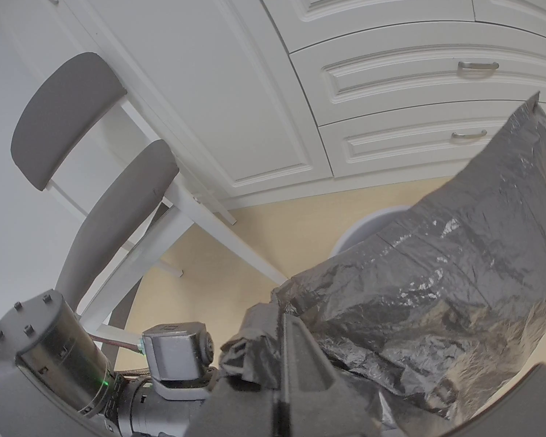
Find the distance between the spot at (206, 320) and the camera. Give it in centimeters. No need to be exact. 57 cm
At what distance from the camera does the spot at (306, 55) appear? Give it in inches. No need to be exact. 12 in
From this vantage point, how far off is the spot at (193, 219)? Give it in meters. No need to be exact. 0.27 m
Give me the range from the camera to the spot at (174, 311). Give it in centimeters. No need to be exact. 65 cm
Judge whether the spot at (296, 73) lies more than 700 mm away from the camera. no
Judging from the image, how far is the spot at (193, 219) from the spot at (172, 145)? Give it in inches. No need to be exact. 17 in
